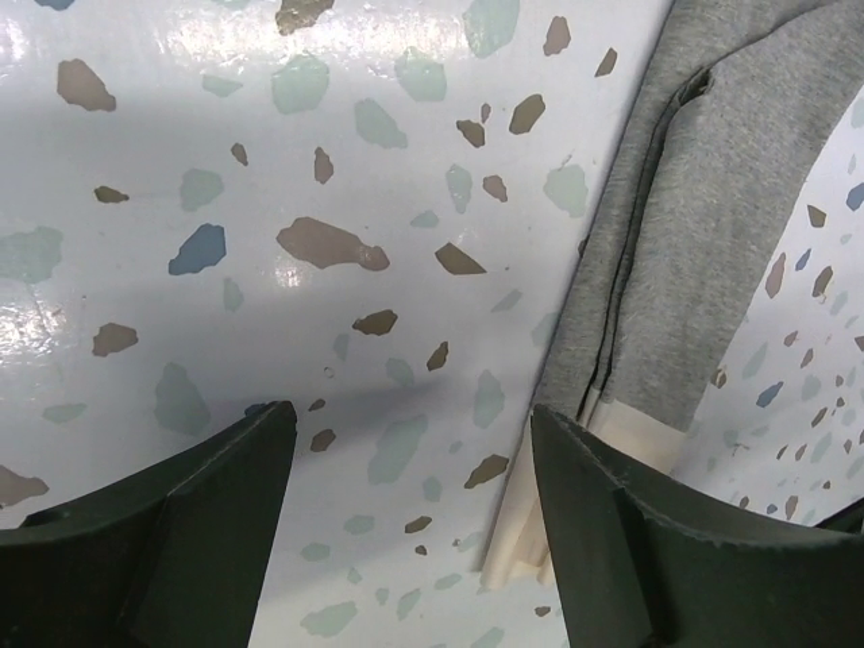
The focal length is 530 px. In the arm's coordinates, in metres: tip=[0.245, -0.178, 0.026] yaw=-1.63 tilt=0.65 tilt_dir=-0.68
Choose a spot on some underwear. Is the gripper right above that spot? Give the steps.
Underwear: at (689, 230)
Spot straight below the gripper: (389, 389)
Gap right in the picture ≈ 0.108 m
Gap up in the picture ≈ 0.045 m
Picture right, in the arm's axes = (cos(yaw), sin(yaw)) = (cos(-1.63), sin(-1.63)) = (-0.059, -0.998)
Picture up, in the arm's axes = (-sin(yaw), cos(yaw)) = (0.998, -0.059)
Move = gap right * picture right + gap up * picture up = 0.108 * (-0.059, -0.998) + 0.045 * (0.998, -0.059) = (0.039, -0.110) m
New position = tip + move = (0.245, -0.178) + (0.039, -0.110) = (0.284, -0.288) m
Distance to move = sqrt(0.039^2 + (-0.110)^2) = 0.117 m
Lined up (within 0.02 m)? 0.117 >= 0.02, so no
